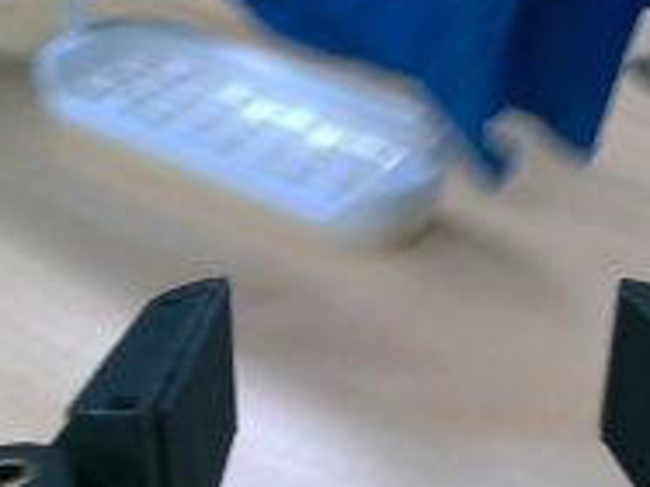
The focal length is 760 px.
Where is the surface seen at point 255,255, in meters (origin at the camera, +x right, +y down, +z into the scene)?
(-0.023, 0.004, 0.258)

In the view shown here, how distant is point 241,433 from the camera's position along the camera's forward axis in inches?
7.94

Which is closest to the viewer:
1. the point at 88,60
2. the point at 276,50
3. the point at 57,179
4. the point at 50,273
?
the point at 50,273

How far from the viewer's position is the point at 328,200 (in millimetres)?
254

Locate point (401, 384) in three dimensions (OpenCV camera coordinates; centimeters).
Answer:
(2.2, 4.1, 21.8)

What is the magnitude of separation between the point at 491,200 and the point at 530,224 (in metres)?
0.019

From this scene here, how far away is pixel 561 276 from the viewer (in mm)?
260

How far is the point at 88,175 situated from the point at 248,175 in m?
0.065

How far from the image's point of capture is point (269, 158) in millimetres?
280

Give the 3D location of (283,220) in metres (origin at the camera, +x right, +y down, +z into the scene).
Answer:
(-0.014, -0.008, 0.272)

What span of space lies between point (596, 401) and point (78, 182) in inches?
7.67

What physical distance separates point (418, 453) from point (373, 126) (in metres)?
0.139

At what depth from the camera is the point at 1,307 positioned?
232 mm

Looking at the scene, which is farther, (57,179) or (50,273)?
(57,179)

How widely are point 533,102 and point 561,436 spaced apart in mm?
101

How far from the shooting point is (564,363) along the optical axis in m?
0.228

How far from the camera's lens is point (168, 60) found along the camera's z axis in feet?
1.086

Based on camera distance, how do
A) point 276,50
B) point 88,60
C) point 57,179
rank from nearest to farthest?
point 57,179 < point 88,60 < point 276,50

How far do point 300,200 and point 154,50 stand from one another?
0.120 metres

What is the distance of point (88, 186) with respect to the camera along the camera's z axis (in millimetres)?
282

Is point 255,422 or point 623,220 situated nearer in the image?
point 255,422

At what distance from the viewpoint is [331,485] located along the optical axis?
190 millimetres
